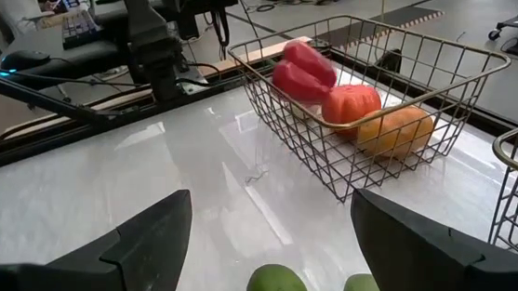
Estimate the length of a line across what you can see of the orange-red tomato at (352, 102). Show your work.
Physical span ≈ 7.8 cm
Edge pixels: (323, 105), (380, 101)
Apparent span = √((380 - 323)² + (105 - 101)²) = 57 px
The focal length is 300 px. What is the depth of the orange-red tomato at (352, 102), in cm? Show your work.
Depth = focal length × physical span / apparent span = 300 × 7.8 / 57 = 41.1 cm
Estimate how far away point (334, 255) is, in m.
0.309
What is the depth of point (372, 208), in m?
0.092
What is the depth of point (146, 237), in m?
0.071
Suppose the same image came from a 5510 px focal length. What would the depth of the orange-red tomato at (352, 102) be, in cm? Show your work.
Depth = focal length × physical span / apparent span = 5510 × 7.8 / 57 = 754.0 cm
